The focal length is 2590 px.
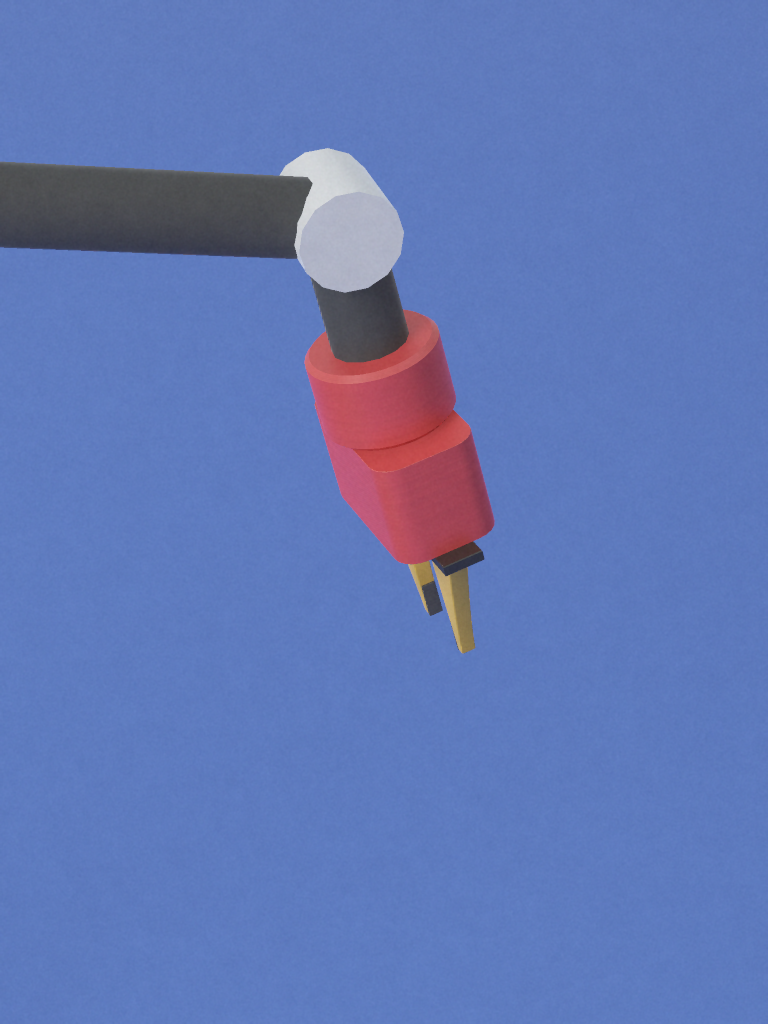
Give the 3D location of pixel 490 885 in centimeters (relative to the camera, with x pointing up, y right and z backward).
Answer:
(-25.2, 7.2, -174.8)

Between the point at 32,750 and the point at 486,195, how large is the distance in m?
1.00

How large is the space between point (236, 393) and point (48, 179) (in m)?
1.17

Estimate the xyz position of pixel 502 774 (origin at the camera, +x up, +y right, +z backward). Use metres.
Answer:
(-0.188, 0.085, -1.852)

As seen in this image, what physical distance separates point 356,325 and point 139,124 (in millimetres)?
1711

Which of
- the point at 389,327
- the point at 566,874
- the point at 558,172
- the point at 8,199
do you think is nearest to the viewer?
the point at 8,199

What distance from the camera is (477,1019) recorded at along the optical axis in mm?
1637

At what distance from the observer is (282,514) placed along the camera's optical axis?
2181 mm

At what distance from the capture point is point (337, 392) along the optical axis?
1.29 meters

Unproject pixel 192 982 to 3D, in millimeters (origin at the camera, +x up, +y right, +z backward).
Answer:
(-306, -125, -1685)

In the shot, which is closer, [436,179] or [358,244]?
[358,244]

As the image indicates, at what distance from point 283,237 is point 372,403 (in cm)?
9.8

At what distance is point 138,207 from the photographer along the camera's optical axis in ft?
3.98

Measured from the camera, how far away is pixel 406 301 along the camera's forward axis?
2505mm

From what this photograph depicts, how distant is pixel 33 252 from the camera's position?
265.9 cm

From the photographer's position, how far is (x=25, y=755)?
1.91m

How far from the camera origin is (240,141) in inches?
112.96

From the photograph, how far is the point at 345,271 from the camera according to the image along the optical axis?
1250mm

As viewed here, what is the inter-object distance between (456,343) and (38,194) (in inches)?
49.06

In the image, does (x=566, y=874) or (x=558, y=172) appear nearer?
(x=566, y=874)

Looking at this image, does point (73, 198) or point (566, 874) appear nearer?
point (73, 198)

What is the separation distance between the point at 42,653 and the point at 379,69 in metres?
1.21

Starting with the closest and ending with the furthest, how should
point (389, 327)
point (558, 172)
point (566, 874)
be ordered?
1. point (389, 327)
2. point (566, 874)
3. point (558, 172)
